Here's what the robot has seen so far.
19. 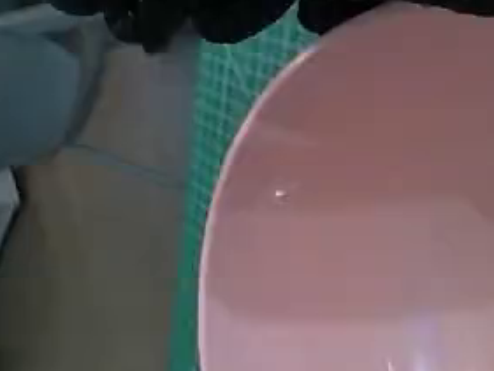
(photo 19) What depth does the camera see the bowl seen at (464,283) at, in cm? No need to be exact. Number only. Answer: 16
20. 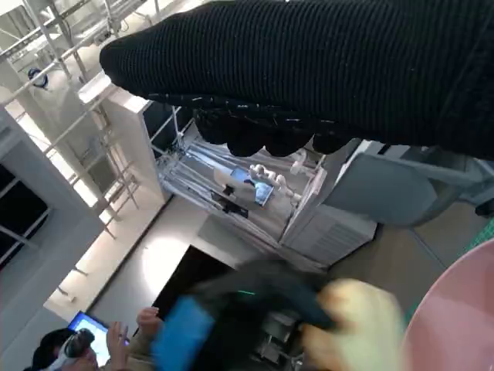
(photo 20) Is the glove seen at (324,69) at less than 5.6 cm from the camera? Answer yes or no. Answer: no
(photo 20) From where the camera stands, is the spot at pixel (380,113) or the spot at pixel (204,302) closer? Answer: spot at pixel (380,113)
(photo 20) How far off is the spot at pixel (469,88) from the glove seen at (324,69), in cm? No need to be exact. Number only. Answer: 4
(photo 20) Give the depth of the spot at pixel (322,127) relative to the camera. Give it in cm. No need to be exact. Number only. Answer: 10
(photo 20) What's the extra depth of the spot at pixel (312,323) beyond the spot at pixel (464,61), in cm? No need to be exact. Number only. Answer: 10
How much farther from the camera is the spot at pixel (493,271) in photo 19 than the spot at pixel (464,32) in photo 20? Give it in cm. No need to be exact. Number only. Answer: 9
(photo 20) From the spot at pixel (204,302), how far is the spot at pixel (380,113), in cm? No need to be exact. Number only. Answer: 13
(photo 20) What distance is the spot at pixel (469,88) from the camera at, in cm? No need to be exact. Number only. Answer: 7
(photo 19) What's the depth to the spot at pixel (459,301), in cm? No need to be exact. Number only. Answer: 16
